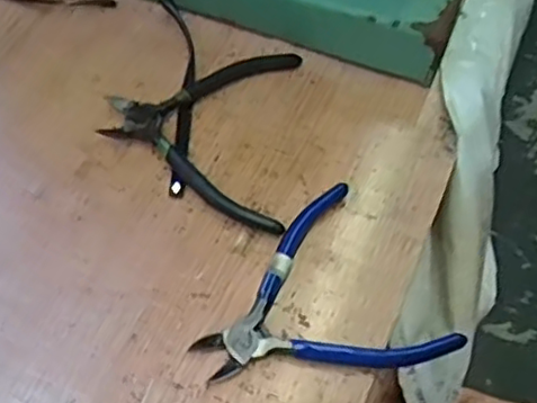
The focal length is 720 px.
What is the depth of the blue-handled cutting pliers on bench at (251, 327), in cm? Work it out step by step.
Edges: (190, 350), (465, 338)
Physical size parallel to the image plane ≈ 13.7 cm
Apparent size = √((465 − 190)² + (350 − 338)²) = 275 px
Depth = focal length × physical size ÷ apparent size = 720 × 13.7 ÷ 275 = 35.9 cm
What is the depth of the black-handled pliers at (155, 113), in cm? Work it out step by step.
Edges: (107, 97), (283, 230)
Physical size parallel to the image plane ≈ 12.6 cm
Apparent size = √((283 − 107)² + (230 − 97)²) = 221 px
Depth = focal length × physical size ÷ apparent size = 720 × 12.6 ÷ 221 = 41.0 cm
